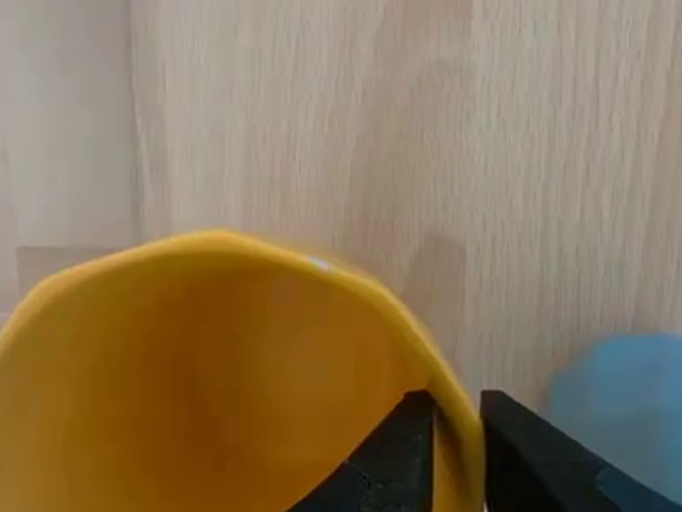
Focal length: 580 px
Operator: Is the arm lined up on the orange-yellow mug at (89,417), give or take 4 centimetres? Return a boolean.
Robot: False
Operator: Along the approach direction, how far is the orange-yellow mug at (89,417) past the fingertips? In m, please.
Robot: 0.008
